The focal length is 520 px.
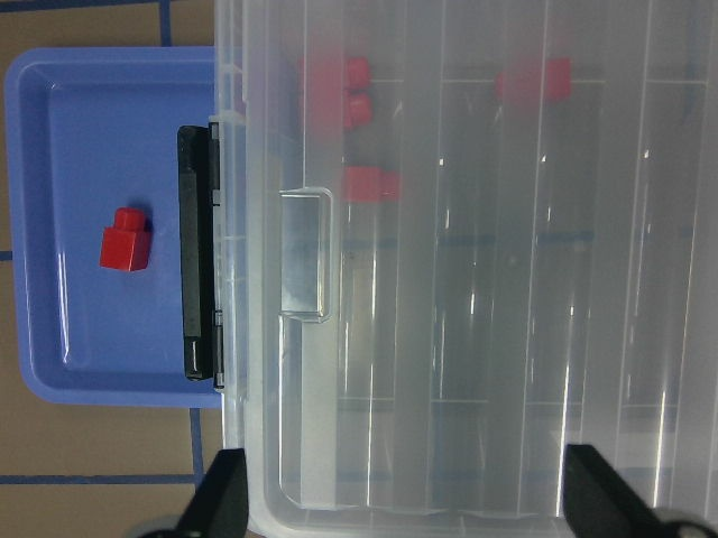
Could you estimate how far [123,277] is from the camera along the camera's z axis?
505 millimetres

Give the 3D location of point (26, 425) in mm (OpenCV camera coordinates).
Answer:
(-343, 158, 529)

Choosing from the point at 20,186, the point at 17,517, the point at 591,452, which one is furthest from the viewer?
the point at 17,517

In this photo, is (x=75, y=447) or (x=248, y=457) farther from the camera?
(x=75, y=447)

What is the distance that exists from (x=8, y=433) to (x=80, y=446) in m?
0.076

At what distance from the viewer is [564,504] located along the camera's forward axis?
0.148m

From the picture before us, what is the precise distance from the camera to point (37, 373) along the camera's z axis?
1.615 feet

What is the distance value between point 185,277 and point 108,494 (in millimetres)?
321

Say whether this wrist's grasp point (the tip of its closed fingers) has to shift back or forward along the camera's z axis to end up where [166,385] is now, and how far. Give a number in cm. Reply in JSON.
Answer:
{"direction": "forward", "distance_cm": 34.3}

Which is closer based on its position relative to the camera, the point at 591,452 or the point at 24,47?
the point at 591,452

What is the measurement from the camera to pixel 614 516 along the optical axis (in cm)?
11.5

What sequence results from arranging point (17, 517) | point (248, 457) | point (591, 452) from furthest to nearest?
point (17, 517)
point (248, 457)
point (591, 452)

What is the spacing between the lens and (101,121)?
0.489 m

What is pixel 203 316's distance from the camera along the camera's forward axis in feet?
1.164

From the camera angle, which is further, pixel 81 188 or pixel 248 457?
pixel 81 188

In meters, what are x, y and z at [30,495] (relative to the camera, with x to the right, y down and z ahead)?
(-0.345, 0.235, 0.539)

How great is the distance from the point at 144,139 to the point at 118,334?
191mm

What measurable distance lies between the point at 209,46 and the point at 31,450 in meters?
0.440

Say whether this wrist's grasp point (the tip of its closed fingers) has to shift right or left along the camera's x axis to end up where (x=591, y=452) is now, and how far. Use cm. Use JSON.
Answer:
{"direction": "right", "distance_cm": 4.7}

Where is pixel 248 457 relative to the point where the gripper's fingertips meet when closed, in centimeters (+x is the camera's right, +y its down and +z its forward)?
(-8.6, 6.4, 17.9)

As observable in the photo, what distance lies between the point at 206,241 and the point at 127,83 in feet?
0.760

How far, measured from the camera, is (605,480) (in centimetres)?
12.5

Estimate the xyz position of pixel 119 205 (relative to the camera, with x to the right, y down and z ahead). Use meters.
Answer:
(-0.232, -0.063, 0.498)

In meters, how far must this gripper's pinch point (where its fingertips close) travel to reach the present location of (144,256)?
0.401

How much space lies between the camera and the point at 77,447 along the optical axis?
1.737 feet

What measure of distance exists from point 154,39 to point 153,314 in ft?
0.845

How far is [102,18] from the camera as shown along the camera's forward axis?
0.479m
